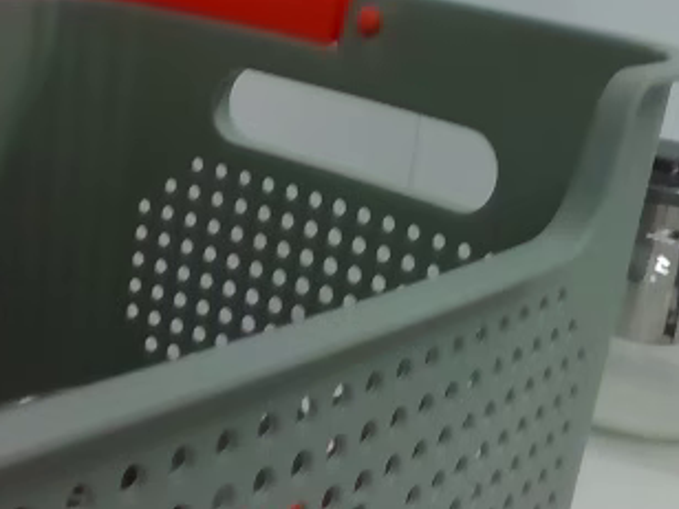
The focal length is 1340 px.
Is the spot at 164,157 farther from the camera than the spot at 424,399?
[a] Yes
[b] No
[a]

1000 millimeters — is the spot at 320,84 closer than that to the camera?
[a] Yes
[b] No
[a]

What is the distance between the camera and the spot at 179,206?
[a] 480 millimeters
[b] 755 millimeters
[a]

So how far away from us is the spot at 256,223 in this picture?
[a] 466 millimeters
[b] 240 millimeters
[a]

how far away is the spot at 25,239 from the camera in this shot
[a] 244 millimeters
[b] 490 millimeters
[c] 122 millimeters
[b]

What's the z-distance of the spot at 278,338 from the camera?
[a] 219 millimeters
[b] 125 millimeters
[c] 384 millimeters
[a]

